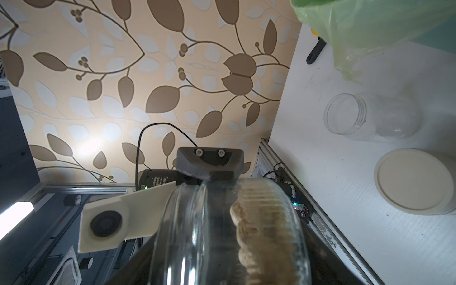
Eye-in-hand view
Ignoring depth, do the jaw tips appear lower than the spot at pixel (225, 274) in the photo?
No.
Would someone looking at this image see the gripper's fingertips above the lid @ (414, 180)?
No.
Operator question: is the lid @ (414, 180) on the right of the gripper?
yes
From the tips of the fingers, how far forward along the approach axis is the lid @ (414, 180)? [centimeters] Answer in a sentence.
The fingertips would come level with the lid @ (414, 180) after a forward move of 10.1 cm.
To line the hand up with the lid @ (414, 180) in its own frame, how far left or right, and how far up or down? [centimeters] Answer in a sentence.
The in-plane displacement from the gripper axis to the lid @ (414, 180) amounts to 23.3 cm right and 4.8 cm down.
